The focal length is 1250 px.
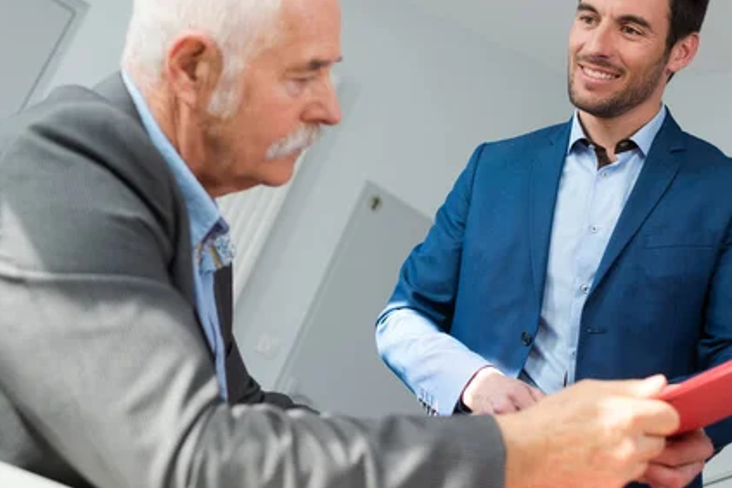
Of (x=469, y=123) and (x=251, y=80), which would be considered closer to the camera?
(x=251, y=80)

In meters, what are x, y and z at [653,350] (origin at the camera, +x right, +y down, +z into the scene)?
(0.46, 0.17, 2.00)

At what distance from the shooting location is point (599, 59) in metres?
2.31

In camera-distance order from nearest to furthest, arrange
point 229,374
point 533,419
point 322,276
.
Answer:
1. point 533,419
2. point 229,374
3. point 322,276

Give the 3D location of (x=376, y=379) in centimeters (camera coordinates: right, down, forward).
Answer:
(5, 69, 633)

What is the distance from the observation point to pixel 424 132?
6606 mm

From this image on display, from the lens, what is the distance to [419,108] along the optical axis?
659cm

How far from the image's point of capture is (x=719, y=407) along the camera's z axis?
4.23ft

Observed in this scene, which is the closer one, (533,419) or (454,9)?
(533,419)

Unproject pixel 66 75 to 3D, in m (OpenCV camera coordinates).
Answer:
(-1.37, -0.77, 5.72)

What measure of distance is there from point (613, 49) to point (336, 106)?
40.7 inches

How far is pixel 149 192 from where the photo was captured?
1.12 meters

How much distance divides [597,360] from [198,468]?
1.14 metres

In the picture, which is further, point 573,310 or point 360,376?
point 360,376

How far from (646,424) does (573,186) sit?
1175mm

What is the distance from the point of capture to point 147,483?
96 centimetres

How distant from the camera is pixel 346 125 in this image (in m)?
6.33

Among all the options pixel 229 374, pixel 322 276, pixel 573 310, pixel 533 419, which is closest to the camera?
pixel 533 419

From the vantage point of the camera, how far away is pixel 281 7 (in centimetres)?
132

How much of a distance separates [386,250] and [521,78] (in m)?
1.36

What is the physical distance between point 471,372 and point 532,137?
1.94 feet

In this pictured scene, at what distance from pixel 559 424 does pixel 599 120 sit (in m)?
1.29

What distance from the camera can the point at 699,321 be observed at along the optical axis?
80.2 inches
